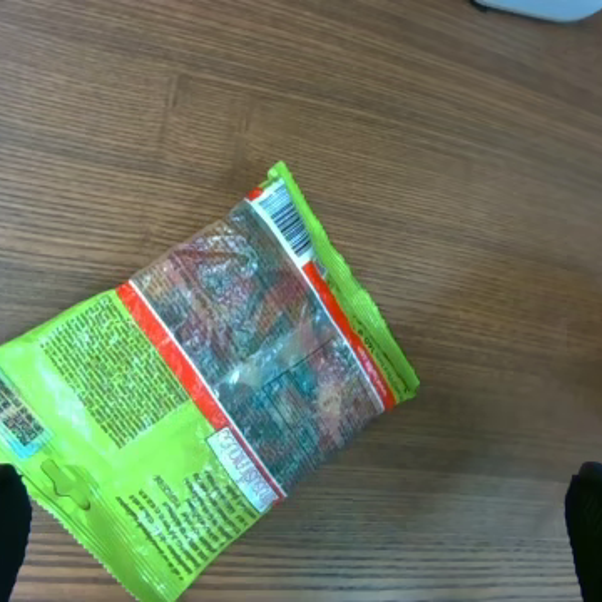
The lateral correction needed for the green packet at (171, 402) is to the left.
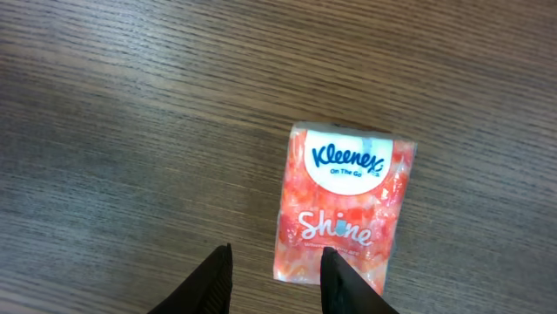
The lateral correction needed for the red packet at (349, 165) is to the right.
